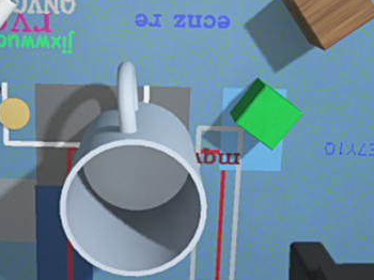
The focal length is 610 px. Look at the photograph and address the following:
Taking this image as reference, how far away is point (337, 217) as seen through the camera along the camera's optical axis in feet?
1.516

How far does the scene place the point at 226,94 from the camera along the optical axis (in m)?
0.431

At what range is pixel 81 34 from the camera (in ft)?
1.354

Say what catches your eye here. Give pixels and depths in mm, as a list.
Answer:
- coin (13,113): 423 mm
- cube (265,113): 403 mm
- mug (133,187): 442 mm

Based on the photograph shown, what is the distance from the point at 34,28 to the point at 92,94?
0.200ft

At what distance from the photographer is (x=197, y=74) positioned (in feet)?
1.396

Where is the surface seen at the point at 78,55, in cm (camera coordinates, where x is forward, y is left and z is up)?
(41.7, 7.6, 5.9)

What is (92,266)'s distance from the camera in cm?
46.2

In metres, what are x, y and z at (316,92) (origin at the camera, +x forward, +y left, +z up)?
(0.434, -0.091, 0.034)

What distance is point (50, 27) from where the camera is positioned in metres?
0.410

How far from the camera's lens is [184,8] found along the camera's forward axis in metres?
0.412

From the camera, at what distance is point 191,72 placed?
16.72 inches
